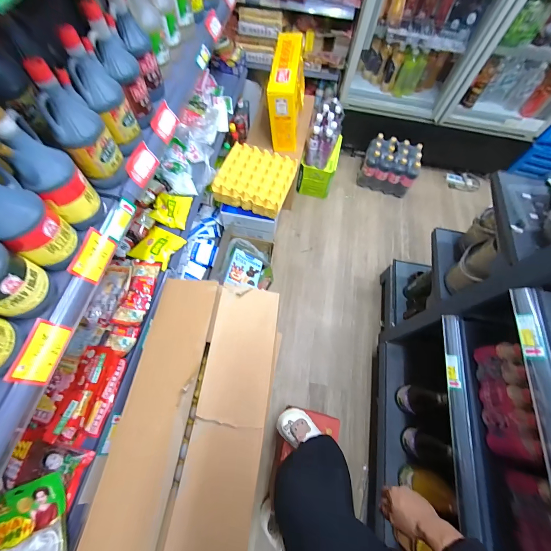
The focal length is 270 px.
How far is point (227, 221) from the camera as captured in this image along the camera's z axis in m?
1.168

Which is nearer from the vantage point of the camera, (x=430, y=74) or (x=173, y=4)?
(x=173, y=4)

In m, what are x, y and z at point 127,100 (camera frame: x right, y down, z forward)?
(-0.300, -0.354, 0.540)

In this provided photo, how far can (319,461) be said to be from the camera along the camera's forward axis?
1.860 feet

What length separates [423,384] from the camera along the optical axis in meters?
0.949

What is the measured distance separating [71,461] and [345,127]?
1949mm

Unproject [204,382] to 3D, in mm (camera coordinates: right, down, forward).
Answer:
(-156, 235, 584)

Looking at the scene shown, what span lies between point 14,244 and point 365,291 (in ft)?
4.336

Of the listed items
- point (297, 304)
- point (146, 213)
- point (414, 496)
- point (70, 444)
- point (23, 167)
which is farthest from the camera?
point (297, 304)

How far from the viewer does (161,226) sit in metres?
0.900

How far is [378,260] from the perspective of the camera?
57.95 inches

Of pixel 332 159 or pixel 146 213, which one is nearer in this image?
pixel 146 213

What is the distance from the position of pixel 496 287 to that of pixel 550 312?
14.0cm

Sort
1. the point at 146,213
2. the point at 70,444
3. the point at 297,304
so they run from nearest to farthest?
the point at 70,444, the point at 146,213, the point at 297,304

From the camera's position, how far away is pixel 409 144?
159.1 cm

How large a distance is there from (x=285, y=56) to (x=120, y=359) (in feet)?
4.480

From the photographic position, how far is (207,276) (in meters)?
1.192

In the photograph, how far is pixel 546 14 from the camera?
1249 mm

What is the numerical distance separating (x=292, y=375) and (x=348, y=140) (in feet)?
4.856

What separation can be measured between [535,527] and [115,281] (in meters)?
1.157

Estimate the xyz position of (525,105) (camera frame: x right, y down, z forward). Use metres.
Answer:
(1.463, -0.998, 1.567)

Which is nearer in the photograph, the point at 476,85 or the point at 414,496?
the point at 414,496

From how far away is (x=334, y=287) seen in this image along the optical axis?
1.401 metres
